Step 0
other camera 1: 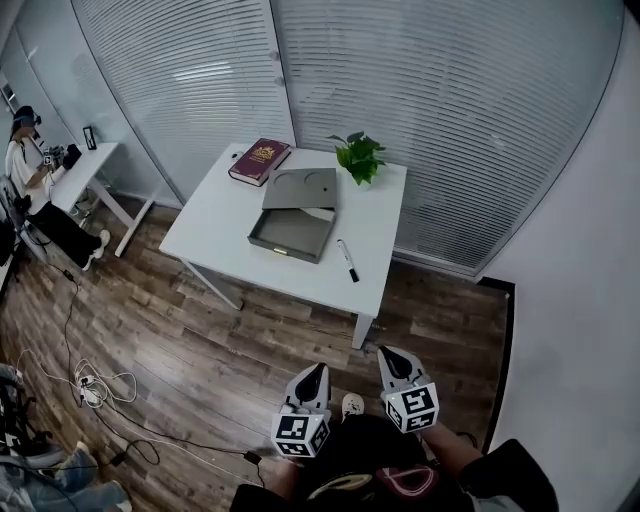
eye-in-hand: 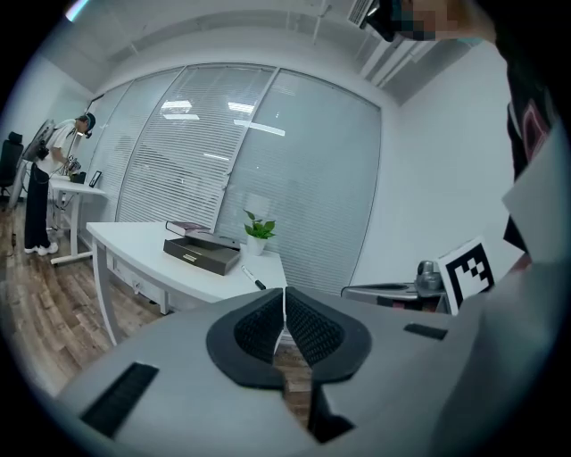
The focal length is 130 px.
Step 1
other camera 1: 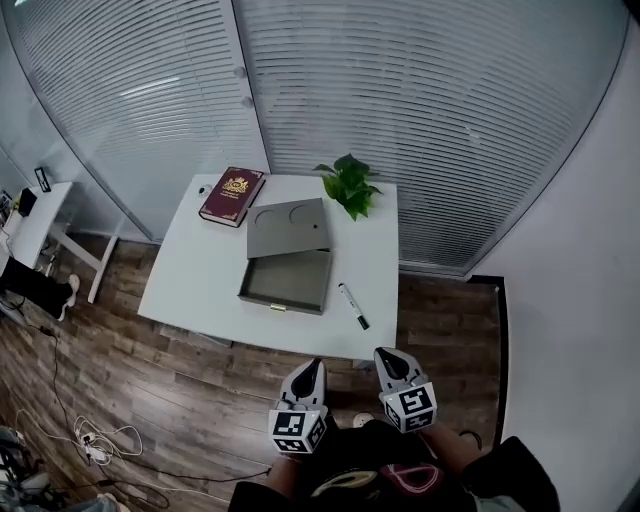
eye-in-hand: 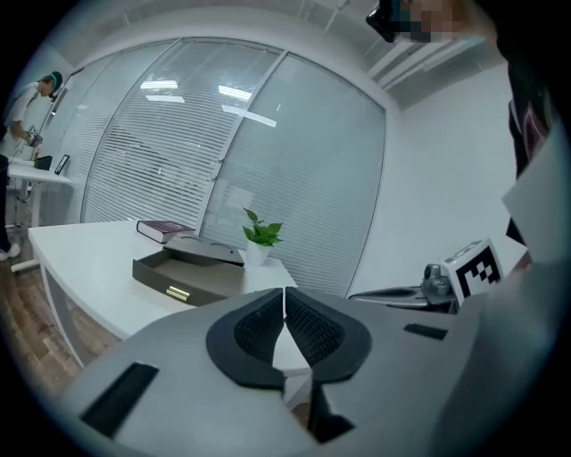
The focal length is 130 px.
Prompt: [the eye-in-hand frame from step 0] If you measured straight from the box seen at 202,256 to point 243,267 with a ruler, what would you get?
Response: Approximately 153mm.

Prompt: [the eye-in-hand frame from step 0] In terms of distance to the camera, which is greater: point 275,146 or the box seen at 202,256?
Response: Point 275,146 is deeper.

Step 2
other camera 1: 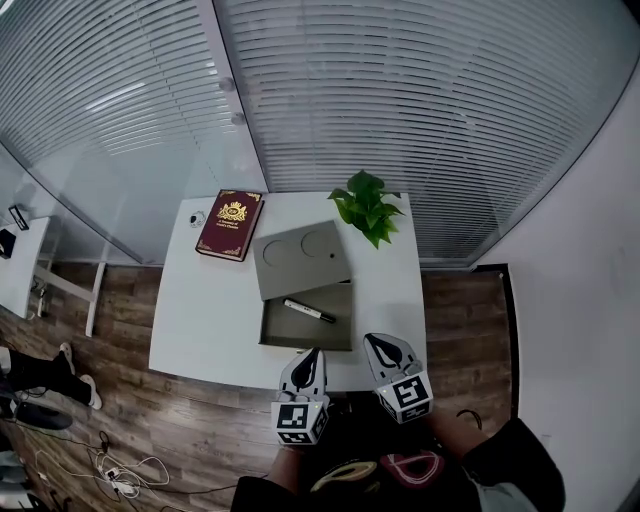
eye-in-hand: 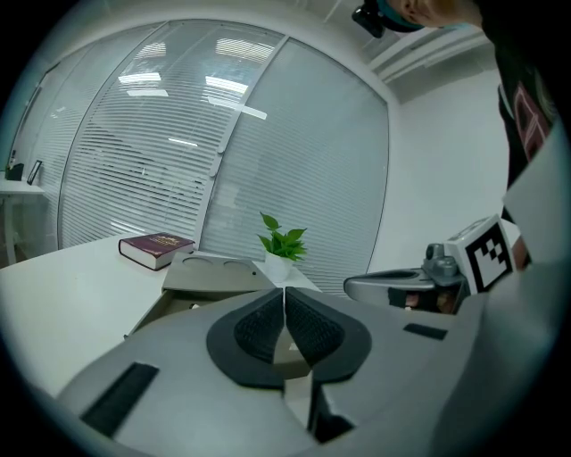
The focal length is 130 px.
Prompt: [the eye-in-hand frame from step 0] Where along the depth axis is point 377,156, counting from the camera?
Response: Point 377,156 sits about 957mm away.

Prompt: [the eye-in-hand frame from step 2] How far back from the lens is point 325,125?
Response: Roughly 656mm from the viewpoint.

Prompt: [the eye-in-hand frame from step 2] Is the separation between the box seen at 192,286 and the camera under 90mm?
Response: no

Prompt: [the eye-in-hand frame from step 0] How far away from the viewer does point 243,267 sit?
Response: Its depth is about 472mm.

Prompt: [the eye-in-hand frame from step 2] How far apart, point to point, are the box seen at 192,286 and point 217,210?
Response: approx 391mm

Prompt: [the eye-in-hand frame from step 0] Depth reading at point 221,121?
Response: It's 808mm away.

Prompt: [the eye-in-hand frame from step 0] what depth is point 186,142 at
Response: 785mm.

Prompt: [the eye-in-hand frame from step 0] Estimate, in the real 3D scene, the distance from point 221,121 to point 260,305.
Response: Looks like 1204mm.

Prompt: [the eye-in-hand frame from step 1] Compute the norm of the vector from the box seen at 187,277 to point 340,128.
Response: About 1177mm, straight-line.

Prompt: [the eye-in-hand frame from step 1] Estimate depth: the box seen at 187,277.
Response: Depth: 278mm.

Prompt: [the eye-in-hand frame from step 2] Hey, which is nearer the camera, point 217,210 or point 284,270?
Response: Point 284,270 is nearer.

